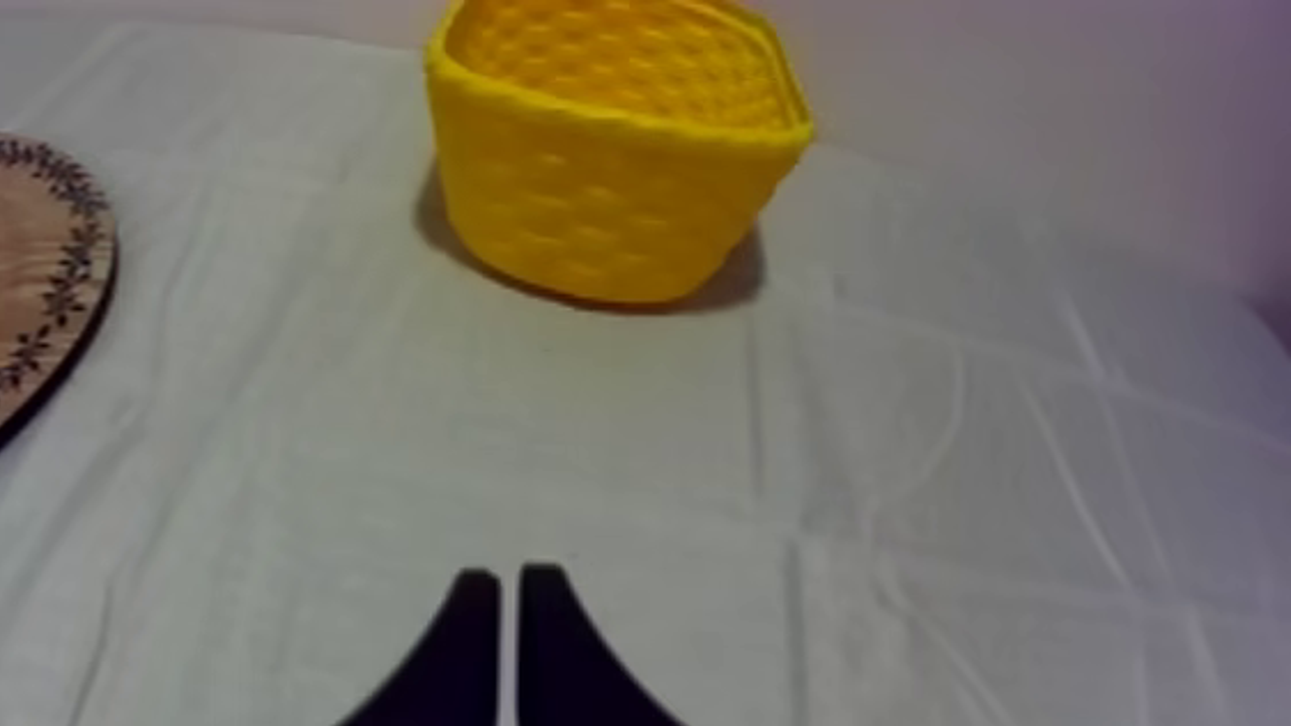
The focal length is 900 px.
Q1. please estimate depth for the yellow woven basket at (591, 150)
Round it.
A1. 35 cm

